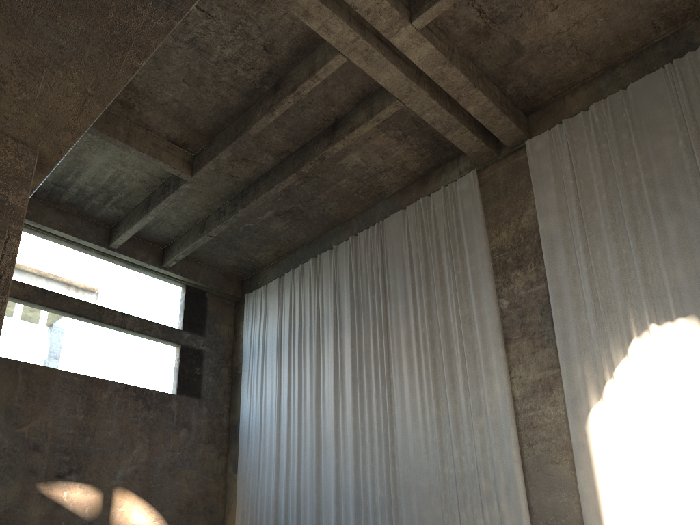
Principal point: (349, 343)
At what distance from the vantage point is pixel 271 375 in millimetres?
15076

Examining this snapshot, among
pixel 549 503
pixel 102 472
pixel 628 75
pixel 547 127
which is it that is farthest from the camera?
pixel 102 472

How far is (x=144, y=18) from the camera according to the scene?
10.5ft

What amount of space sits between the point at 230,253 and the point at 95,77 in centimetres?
1271

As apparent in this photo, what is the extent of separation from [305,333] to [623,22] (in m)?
8.83

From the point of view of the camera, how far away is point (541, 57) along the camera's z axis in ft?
33.9

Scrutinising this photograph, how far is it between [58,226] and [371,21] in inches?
348

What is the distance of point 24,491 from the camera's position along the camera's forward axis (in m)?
12.1

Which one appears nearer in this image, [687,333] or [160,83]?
[687,333]

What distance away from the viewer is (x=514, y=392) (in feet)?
33.8

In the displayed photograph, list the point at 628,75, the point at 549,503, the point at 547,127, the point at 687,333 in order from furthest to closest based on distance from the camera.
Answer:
the point at 547,127
the point at 628,75
the point at 549,503
the point at 687,333

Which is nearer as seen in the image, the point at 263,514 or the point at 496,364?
the point at 496,364

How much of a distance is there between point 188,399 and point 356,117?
8.27 m

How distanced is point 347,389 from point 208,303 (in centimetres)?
581

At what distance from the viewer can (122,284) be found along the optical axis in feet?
132

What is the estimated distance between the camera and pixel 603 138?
10149mm

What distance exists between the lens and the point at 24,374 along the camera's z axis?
12.7 metres

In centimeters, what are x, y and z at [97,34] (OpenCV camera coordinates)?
(-138, -169, 329)

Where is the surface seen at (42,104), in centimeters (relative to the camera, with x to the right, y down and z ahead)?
(-193, -149, 376)

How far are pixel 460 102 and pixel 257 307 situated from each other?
26.3 ft

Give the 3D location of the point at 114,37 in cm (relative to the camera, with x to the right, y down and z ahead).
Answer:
(-130, -169, 331)

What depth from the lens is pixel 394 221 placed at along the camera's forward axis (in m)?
13.3
